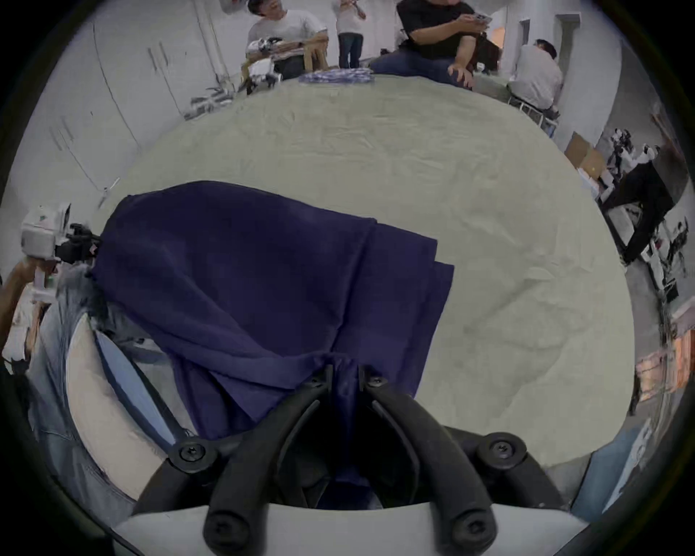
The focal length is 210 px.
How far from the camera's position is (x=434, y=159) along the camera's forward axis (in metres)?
0.231

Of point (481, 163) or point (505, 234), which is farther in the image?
point (481, 163)

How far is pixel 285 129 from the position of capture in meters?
0.308

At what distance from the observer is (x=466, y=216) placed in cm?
18.2

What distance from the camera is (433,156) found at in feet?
0.771

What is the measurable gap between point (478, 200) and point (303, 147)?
0.822 ft

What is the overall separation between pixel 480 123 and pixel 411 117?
0.184 m

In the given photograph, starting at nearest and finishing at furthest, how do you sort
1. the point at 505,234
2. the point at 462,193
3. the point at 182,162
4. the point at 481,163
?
the point at 505,234
the point at 462,193
the point at 481,163
the point at 182,162

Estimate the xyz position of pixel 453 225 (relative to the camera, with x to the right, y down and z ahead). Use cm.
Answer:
(10.3, -5.2, 17.9)

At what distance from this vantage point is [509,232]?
17.1 centimetres

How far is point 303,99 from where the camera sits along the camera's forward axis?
419 mm

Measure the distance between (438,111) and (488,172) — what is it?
25.7 cm

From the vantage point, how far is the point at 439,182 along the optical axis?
20.6 centimetres

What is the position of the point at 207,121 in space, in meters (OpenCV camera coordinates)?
(-0.506, -0.572, 0.483)

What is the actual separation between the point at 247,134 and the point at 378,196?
34.5 centimetres

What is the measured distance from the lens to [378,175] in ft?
0.712

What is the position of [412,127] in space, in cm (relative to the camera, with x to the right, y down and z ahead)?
(11.2, -26.1, 28.2)

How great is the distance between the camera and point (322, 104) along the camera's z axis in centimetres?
37.5

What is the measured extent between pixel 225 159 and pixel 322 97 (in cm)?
34.2

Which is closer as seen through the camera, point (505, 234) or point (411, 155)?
point (505, 234)

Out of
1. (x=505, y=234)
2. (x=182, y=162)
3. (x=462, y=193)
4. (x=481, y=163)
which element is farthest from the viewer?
(x=182, y=162)

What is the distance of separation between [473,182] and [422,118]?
219 millimetres

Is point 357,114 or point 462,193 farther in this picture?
point 357,114
